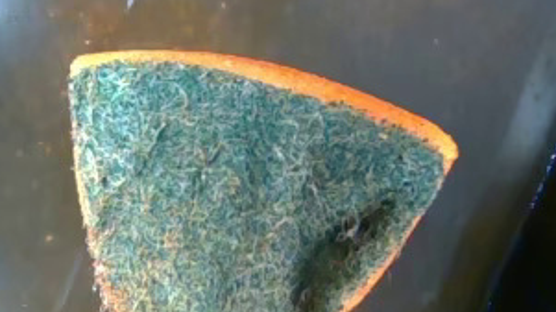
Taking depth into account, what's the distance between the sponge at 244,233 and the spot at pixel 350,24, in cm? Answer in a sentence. Going straight from the sponge at 244,233 to the spot at pixel 350,24 covers 9.7 centimetres.
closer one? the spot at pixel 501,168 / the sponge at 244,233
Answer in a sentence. Of the spot at pixel 501,168 and the sponge at 244,233, the shallower in depth is the sponge at 244,233.
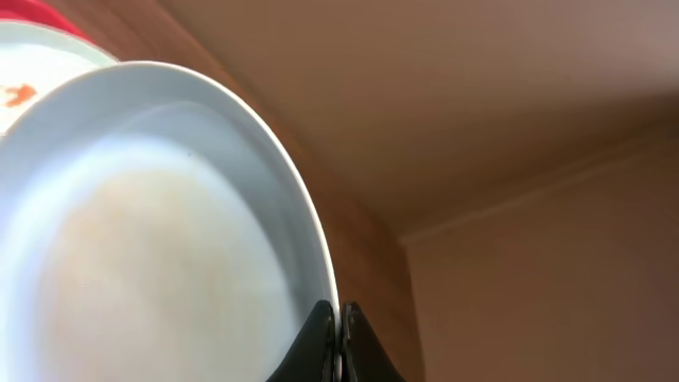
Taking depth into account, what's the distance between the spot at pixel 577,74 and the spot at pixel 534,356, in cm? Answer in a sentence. Going straight from the spot at pixel 577,74 to the spot at pixel 534,356 covers 49.3 centimetres.
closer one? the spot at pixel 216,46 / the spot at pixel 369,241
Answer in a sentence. Of the spot at pixel 216,46 and the spot at pixel 369,241, the shallower in depth is the spot at pixel 216,46.
